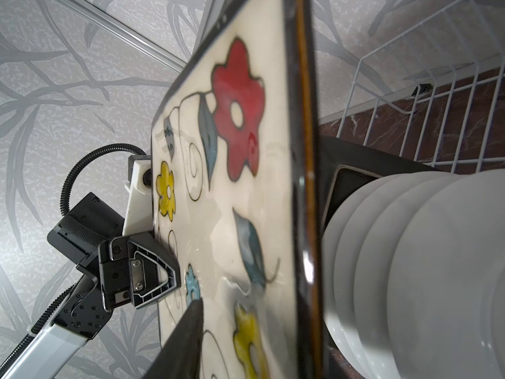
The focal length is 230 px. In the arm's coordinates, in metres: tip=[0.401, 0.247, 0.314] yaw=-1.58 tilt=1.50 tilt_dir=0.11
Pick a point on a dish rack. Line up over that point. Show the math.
Dish rack: at (465, 108)
Spot straight below the gripper: (238, 309)
Gap right in the picture ≈ 0.156 m
Gap up in the picture ≈ 0.275 m
Picture right, in the arm's axes = (cos(yaw), sin(yaw)) = (cos(-1.58), sin(-1.58)) = (-0.009, -1.000)
Picture up, in the arm's axes = (-sin(yaw), cos(yaw)) = (1.000, -0.009)
Move = gap right · picture right + gap up · picture up = 0.156 · (-0.009, -1.000) + 0.275 · (1.000, -0.009) = (0.274, -0.158) m
Goal = tip + move = (0.401, 0.247) + (0.274, -0.158) = (0.675, 0.089) m
Distance to move = √(0.274² + (-0.158)²) = 0.316 m
Already lined up (within 0.02 m)? 0.316 ≥ 0.02, so no
